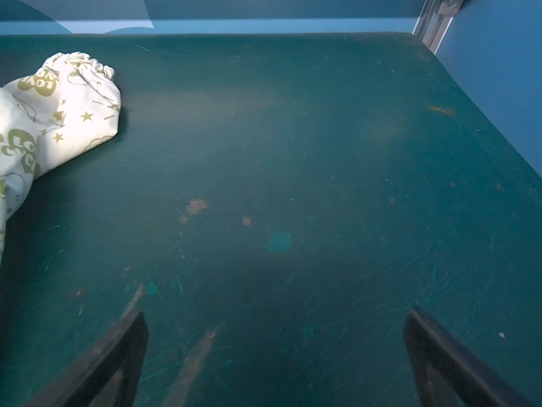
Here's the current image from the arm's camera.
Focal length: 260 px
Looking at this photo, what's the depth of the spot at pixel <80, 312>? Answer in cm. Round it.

16 centimetres

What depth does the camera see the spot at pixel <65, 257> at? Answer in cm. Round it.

18 centimetres

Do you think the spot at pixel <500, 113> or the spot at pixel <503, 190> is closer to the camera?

the spot at pixel <503, 190>

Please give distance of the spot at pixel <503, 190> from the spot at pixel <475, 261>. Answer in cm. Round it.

8 centimetres

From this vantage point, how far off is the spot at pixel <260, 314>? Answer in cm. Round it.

16 centimetres

